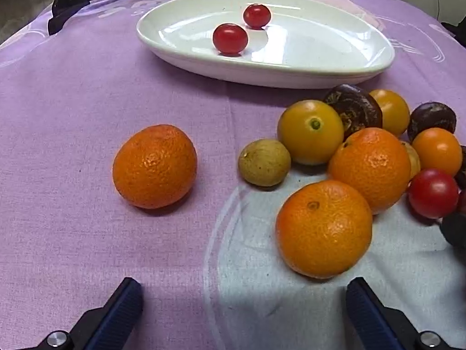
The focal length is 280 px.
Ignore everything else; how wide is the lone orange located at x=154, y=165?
4 cm

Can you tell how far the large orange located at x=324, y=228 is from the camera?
10 cm

